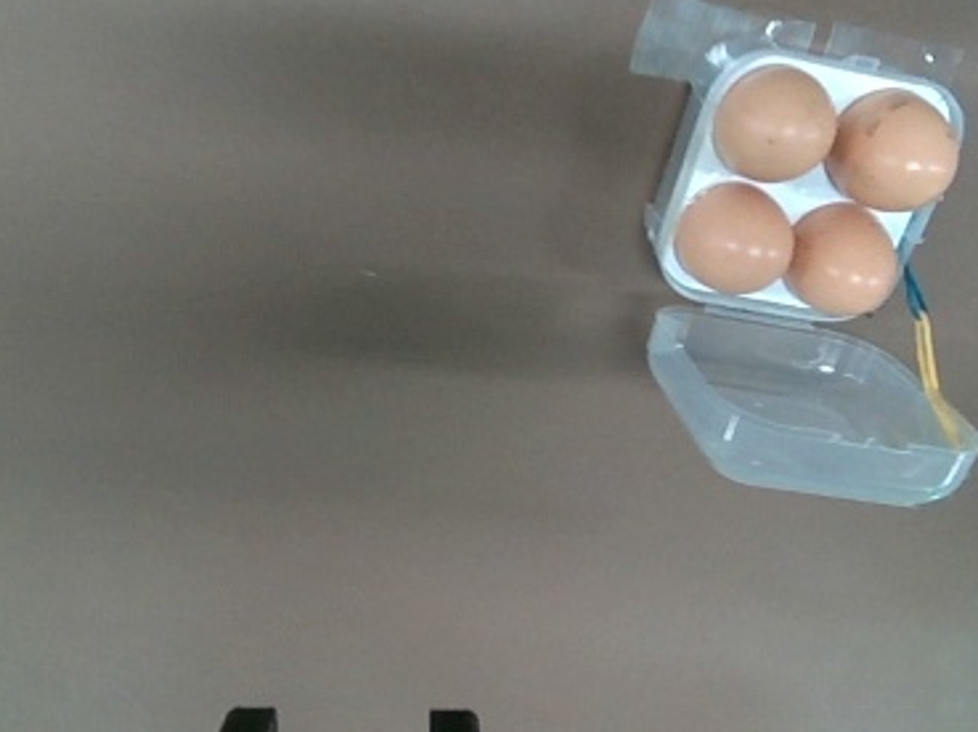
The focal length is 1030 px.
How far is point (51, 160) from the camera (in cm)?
40.3
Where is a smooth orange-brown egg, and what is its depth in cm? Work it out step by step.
Position in the image: (735, 232)
Edges: (694, 198), (774, 279)
Apparent span = √((774 - 694)² + (279 - 198)²) = 114 px
True span ≈ 4.3 cm
Depth = focal length · true span / apparent span = 1030 · 4.3 / 114 = 38.9 cm
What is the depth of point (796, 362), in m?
0.416
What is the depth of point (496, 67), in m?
0.397
